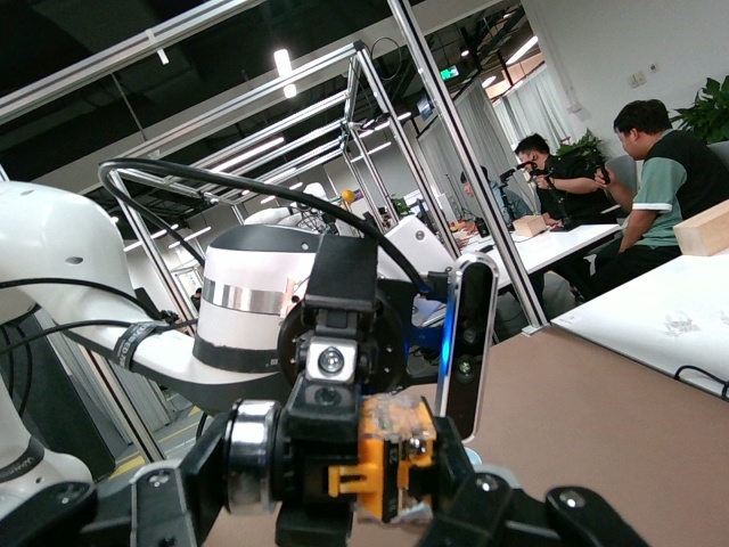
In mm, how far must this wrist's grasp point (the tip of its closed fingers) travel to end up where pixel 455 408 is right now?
95

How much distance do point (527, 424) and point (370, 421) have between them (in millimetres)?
855

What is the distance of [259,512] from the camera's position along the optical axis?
0.408 ft

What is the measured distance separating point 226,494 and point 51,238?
37.3cm

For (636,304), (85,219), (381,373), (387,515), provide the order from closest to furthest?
1. (387,515)
2. (381,373)
3. (85,219)
4. (636,304)

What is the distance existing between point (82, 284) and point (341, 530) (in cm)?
37.3

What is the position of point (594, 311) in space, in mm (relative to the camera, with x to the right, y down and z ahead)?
(640, 103, 1238)

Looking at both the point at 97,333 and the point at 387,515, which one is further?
the point at 97,333

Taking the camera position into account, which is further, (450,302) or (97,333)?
(97,333)

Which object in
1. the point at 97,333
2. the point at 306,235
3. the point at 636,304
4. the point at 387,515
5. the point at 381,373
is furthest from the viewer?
the point at 636,304

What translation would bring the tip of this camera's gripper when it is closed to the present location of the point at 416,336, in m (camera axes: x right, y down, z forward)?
(0.038, -0.025, 0.084)

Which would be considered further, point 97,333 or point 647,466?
point 647,466

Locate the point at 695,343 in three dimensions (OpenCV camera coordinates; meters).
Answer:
(0.661, 0.137, 0.879)

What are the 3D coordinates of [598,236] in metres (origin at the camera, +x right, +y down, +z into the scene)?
(1.163, -0.196, 2.205)

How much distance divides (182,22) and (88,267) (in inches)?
40.51

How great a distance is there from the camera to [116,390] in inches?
44.51

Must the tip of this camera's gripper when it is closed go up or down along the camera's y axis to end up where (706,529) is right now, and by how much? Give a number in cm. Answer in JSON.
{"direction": "down", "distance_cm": 24.6}

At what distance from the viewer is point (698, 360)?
82.3 centimetres

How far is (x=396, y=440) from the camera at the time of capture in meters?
0.122

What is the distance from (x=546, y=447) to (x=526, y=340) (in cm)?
50.0

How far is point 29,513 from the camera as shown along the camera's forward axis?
98 millimetres

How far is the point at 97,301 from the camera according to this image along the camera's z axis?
0.393m

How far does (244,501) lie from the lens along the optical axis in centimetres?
12.2

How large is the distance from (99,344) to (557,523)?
388 mm

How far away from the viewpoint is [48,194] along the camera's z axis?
0.417 m

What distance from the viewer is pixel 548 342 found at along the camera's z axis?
3.889ft

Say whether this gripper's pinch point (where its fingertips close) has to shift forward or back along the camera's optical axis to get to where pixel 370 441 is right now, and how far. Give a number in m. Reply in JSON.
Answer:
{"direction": "back", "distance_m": 0.044}
